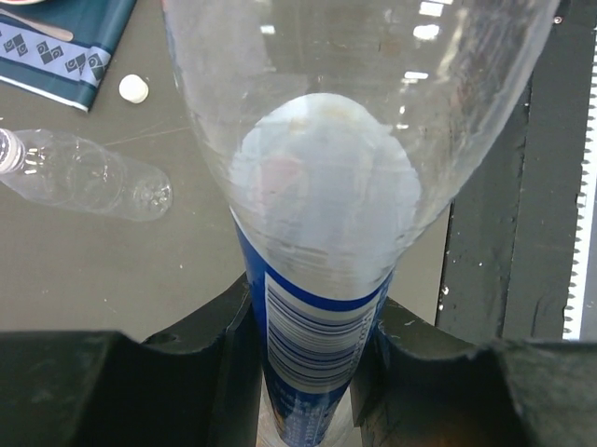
viewer distance to the point at x=209, y=290:
41.3 centimeters
the point at x=390, y=415 camera depth:
7.0 centimeters
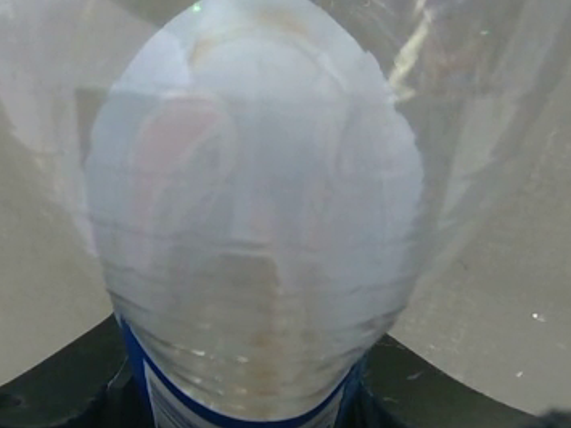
viewer distance to the point at x=457, y=71:
20.2 centimeters
the point at x=404, y=10 camera depth:
20.1 centimeters
